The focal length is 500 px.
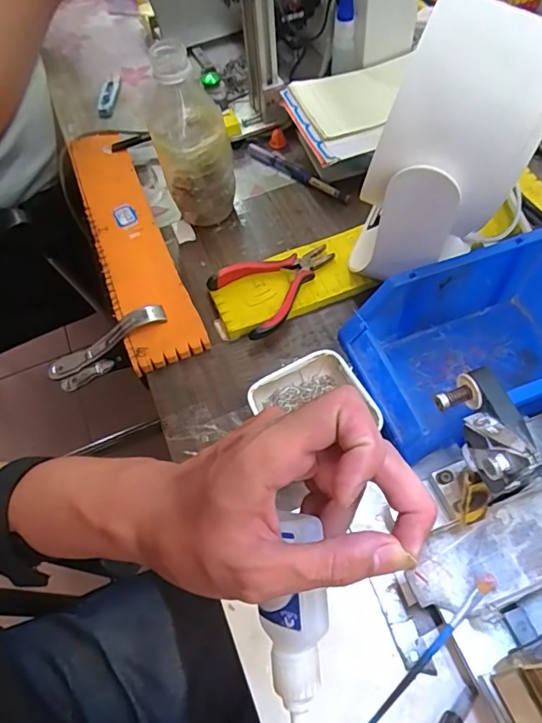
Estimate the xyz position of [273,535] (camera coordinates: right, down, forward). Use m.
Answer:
(0.001, 0.071, 0.207)

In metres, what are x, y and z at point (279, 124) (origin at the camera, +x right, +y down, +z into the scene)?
(0.009, -0.272, 0.579)

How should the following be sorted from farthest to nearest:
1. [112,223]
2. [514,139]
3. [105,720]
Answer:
[112,223]
[105,720]
[514,139]

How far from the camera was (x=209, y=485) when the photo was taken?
200 mm

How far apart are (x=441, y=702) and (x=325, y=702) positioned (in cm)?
6.9

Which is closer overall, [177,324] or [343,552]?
[343,552]

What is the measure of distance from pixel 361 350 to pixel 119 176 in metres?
0.37

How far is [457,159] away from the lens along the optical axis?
0.32 m

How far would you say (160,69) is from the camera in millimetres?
404

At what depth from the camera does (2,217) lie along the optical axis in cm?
64.0

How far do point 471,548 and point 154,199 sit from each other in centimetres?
46.7

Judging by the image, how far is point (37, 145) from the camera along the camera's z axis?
0.70m

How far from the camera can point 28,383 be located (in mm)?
1378

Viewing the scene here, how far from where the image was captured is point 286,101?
53.9 cm

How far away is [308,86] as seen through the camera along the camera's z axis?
550 mm

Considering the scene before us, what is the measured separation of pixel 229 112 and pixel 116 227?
195 millimetres

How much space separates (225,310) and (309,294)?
7.8cm

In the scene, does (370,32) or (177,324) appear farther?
(370,32)

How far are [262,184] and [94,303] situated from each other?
0.37 meters

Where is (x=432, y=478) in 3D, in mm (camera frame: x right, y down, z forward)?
(110, 80, 344)

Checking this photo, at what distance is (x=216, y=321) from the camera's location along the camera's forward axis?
1.517 ft

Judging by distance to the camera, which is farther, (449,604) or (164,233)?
(164,233)

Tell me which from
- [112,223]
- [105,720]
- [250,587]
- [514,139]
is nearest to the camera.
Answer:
[250,587]
